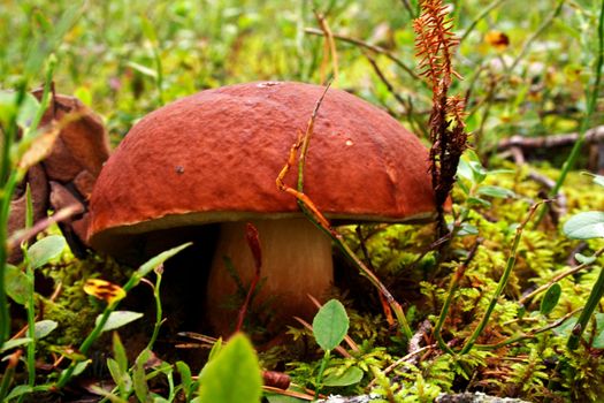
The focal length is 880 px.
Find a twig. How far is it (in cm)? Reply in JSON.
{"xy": [323, 221], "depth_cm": 30.6}
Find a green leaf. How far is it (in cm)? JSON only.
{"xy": [160, 259], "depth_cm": 24.5}
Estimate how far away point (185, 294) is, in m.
0.400
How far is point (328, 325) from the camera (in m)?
0.286
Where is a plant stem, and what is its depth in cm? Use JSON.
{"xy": [501, 282], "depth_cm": 28.3}
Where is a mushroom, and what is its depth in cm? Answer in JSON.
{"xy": [241, 185], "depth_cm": 30.4}
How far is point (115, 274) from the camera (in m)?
0.407
